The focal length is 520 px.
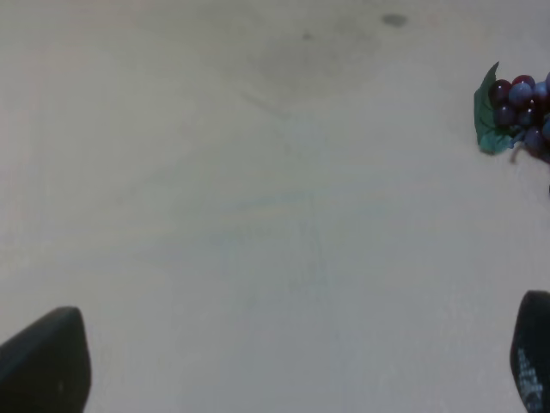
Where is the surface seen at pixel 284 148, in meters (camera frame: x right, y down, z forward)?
(0.008, -0.048, 0.445)

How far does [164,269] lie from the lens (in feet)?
1.25

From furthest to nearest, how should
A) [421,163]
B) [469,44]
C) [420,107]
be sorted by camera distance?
[469,44], [420,107], [421,163]

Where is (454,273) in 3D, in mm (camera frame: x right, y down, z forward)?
(133, 51, 389)

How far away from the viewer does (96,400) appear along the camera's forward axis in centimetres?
33.3

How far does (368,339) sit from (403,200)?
121 mm

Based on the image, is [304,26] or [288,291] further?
[304,26]

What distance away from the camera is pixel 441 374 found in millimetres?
350

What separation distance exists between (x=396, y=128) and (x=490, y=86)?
3.30 inches

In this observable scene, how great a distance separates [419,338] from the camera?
1.189 feet

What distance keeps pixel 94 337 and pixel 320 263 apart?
0.17 meters

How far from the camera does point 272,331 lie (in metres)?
0.36

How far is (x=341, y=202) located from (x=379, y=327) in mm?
104

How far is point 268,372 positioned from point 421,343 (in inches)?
4.20

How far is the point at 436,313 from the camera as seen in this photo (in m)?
0.37

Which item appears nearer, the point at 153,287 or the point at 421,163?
the point at 153,287

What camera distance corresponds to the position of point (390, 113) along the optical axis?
470mm

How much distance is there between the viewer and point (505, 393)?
345mm

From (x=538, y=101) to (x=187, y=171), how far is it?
0.29 metres

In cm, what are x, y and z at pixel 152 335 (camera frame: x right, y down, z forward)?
(-8.3, 8.9, 35.7)

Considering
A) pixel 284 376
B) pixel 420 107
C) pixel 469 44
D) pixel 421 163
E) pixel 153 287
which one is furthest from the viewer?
pixel 469 44

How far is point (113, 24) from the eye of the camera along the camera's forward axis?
51.8 cm

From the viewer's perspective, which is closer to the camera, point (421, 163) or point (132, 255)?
point (132, 255)
